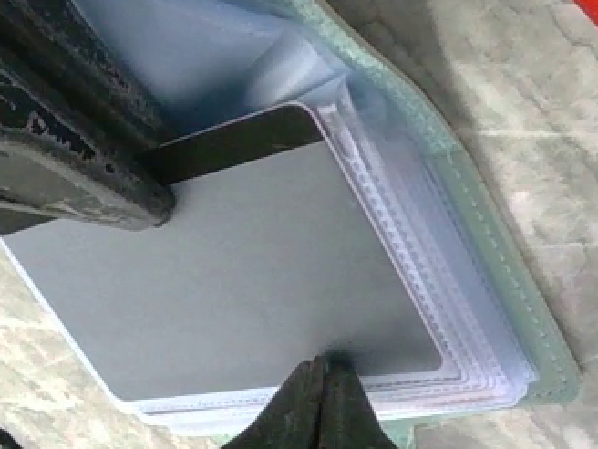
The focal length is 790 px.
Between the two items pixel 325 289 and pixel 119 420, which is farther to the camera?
pixel 119 420

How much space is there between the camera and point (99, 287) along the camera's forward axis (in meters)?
0.164

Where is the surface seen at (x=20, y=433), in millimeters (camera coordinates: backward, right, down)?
(-271, -94, 71)

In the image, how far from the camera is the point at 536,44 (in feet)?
0.387

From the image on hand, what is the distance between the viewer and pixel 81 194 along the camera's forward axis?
128 mm

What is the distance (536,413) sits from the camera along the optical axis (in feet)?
0.534

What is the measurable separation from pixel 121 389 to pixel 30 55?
0.323 feet

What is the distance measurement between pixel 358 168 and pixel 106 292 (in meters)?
0.068

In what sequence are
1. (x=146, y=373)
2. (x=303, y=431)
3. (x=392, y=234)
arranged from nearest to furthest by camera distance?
(x=303, y=431) < (x=392, y=234) < (x=146, y=373)

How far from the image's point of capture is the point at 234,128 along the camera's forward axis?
12.4 cm

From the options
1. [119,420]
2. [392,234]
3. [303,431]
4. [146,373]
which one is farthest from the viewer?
[119,420]

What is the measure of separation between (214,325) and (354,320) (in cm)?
3.1

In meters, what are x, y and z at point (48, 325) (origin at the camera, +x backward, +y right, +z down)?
(-0.222, -0.069, 0.028)

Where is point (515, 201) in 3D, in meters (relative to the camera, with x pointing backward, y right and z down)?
(-0.135, 0.037, -0.004)

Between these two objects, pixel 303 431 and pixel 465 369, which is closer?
pixel 303 431

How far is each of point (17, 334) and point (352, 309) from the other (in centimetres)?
13.2

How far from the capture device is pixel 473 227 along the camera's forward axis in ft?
0.431

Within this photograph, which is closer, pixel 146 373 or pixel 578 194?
pixel 578 194

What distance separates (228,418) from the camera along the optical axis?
174 mm

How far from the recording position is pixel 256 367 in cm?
15.8

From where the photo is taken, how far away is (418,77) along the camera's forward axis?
0.130 meters
